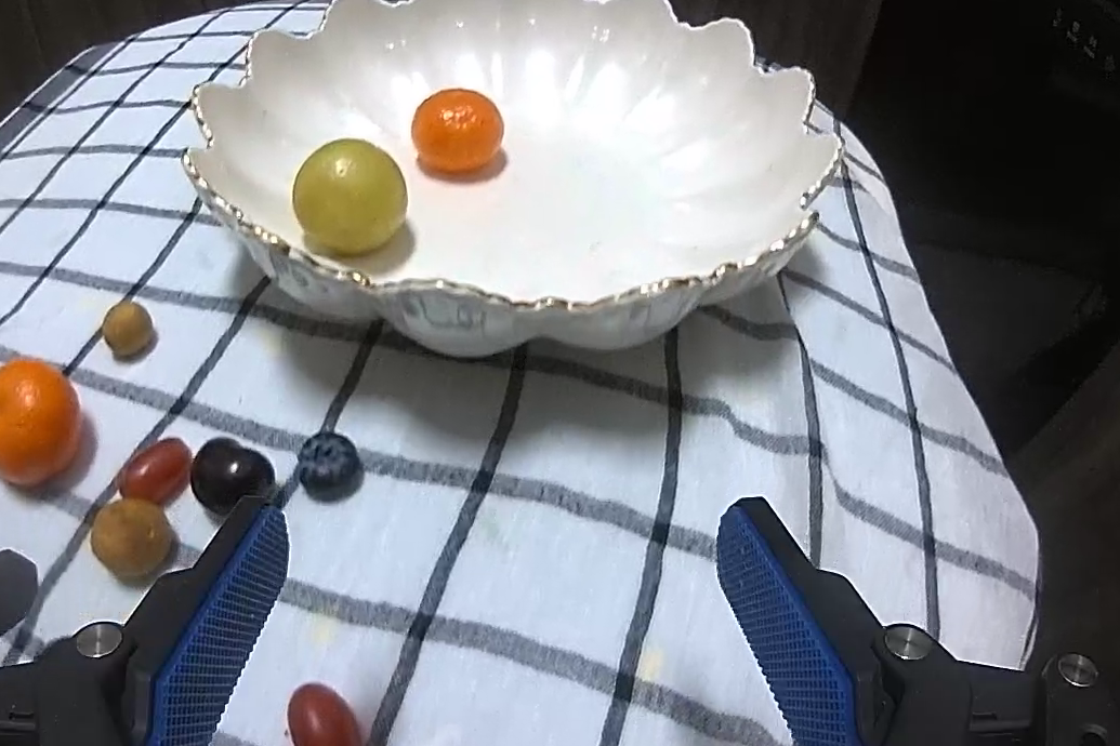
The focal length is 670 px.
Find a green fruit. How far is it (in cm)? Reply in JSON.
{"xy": [351, 196], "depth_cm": 25.3}
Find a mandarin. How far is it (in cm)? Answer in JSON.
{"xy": [26, 405], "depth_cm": 19.0}
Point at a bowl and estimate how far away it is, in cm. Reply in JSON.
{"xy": [657, 176], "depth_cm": 32.7}
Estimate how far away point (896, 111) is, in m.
0.71
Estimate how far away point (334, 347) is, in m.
0.26
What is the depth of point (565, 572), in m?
0.20
